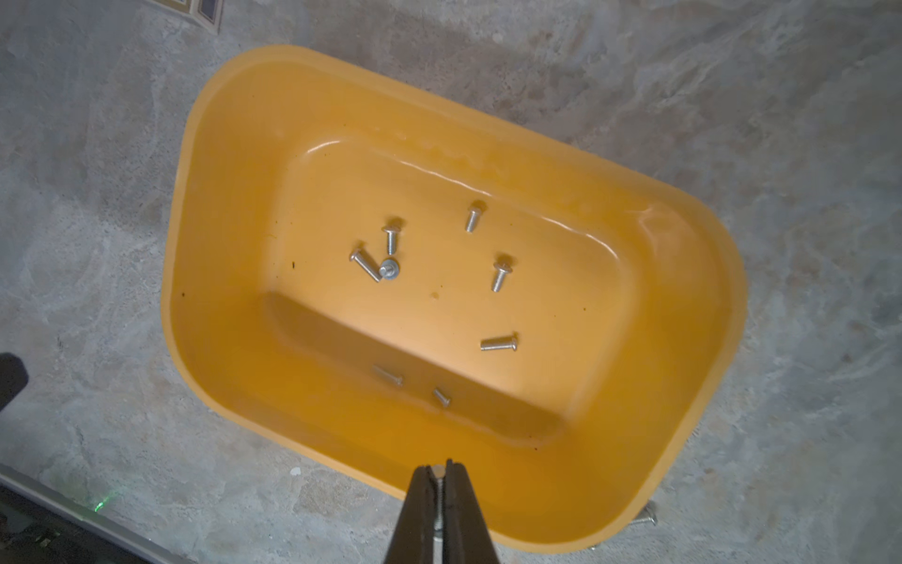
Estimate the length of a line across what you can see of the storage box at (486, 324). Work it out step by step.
Actual size ~ 24.9 cm
Edges: (173, 199), (702, 411)
Size in pixels = sqrt((702 - 173)**2 + (411 - 199)**2) = 570 px
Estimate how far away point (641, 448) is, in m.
0.146
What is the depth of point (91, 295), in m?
0.246
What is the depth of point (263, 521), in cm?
26.2
